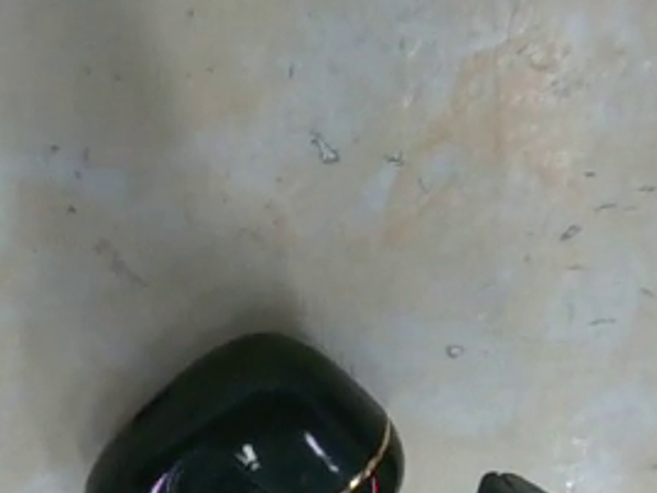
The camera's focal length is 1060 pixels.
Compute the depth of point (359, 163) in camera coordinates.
about 17.9 centimeters
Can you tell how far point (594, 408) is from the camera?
about 20.9 centimeters
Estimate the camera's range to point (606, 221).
about 19.4 centimeters
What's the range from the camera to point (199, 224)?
about 17.8 centimeters
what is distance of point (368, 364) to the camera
about 19.5 centimeters
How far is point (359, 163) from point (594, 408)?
about 7.1 centimeters
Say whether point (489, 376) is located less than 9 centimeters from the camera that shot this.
no
